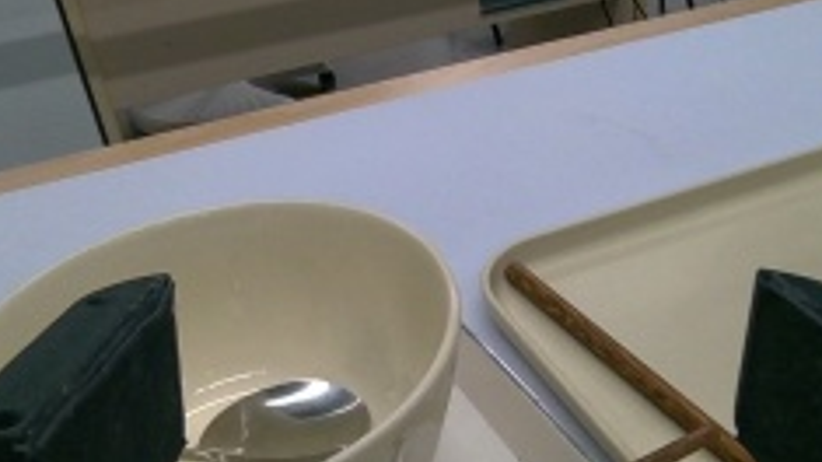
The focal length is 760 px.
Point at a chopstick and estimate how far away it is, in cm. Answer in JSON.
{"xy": [547, 302], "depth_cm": 27.2}
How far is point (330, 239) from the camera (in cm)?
22.2
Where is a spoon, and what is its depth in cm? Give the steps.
Pixel: (292, 421)
Endpoints: (209, 427), (369, 415)
Size in the image = √((369 - 209)² + (427 - 415)²) = 160 px
True size ≈ 4.4 cm
Depth = focal length · true size / size in the image = 760 · 4.4 / 160 = 20.9 cm
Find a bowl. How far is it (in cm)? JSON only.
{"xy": [316, 295], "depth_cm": 23.0}
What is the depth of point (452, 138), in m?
0.420
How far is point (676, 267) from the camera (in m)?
0.289
